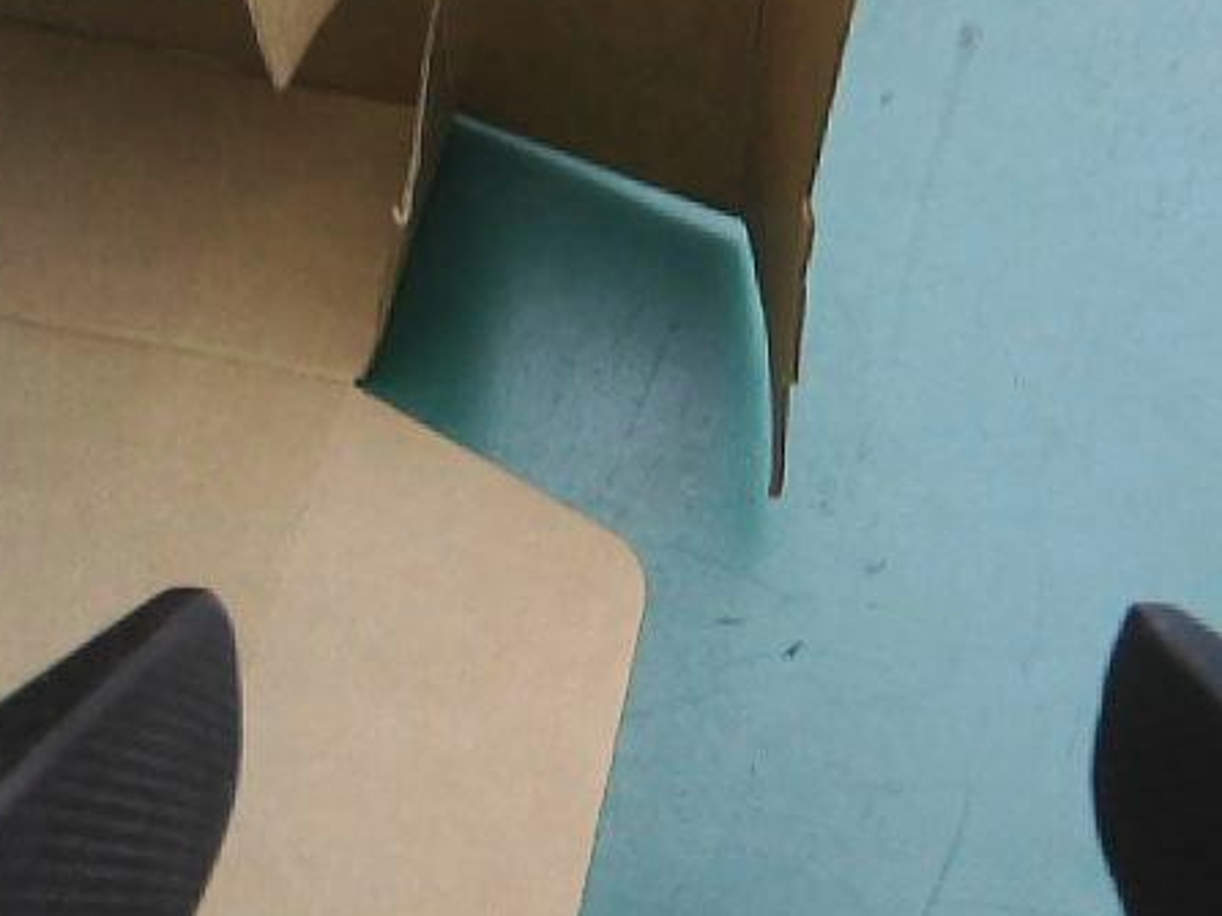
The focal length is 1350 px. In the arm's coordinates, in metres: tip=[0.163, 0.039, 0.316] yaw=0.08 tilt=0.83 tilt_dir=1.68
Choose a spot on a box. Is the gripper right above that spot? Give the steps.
Box: at (97, 250)
Spot straight below the gripper: (674, 899)
Gap right in the picture ≈ -0.177 m
Gap up in the picture ≈ 0.178 m
Picture right, in the arm's axes = (cos(yaw), sin(yaw)) = (cos(0.08), sin(0.08)) = (0.997, 0.080)
Picture up, in the arm's axes = (-sin(yaw), cos(yaw)) = (-0.080, 0.997)
Move = gap right · picture right + gap up · picture up = -0.177 · (0.997, 0.080) + 0.178 · (-0.080, 0.997) = (-0.191, 0.163) m
Target = tip + move = (0.163, 0.039) + (-0.191, 0.163) = (-0.028, 0.202) m
Distance to move = √((-0.191)² + 0.163²) = 0.251 m
Lined up (within 0.02 m)? 0.251 ≥ 0.02, so no
